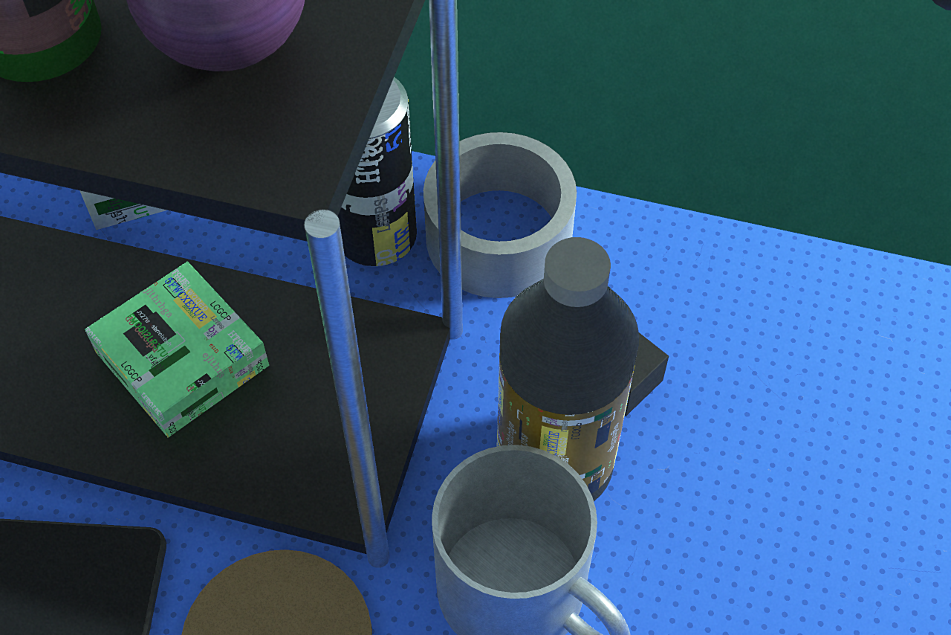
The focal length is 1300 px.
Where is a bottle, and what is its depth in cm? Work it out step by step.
Location: (568, 363)
Endpoints: (500, 351), (632, 378)
Size in pixels = √((632 - 500)² + (378 - 351)²) = 135 px
True size ≈ 6.6 cm
Depth = focal length × true size / size in pixels = 1300 × 6.6 / 135 = 63.6 cm
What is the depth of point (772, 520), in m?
0.741
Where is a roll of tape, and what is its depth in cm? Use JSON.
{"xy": [514, 175], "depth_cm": 85.1}
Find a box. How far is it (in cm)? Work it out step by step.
Location: (177, 348)
Endpoints: (140, 292), (218, 402)
Size in pixels = √((218 - 140)² + (402 - 292)²) = 135 px
True size ≈ 8.2 cm
Depth = focal length × true size / size in pixels = 1300 × 8.2 / 135 = 79.0 cm
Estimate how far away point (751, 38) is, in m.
1.173
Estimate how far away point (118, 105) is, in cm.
49.2
